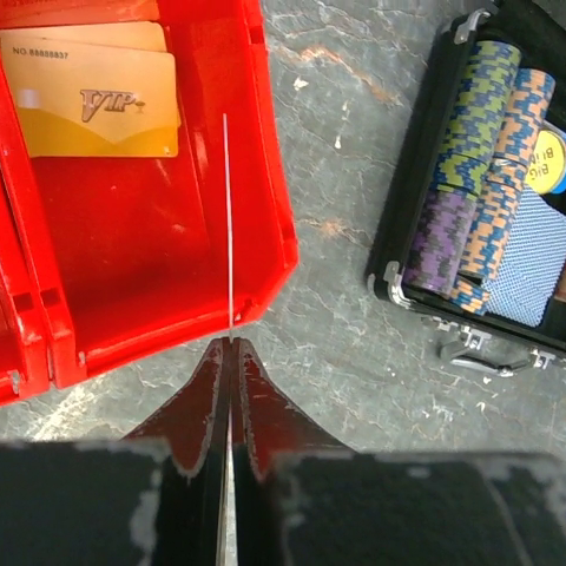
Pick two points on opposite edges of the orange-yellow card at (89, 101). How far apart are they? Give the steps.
True size ≈ 5.3 cm
Opposite edges: (89, 45), (89, 156)
Size in pixels = 156 - 45 = 111 px
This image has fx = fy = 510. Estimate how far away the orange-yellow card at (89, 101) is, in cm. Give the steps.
Distance = focal length · true size / size in pixels = 510 · 5.3 / 111 = 24.4 cm
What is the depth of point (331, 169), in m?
0.345
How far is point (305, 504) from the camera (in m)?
0.031
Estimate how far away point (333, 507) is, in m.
0.031
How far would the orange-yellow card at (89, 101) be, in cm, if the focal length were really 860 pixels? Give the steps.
Distance = focal length · true size / size in pixels = 860 · 5.3 / 111 = 41.1 cm
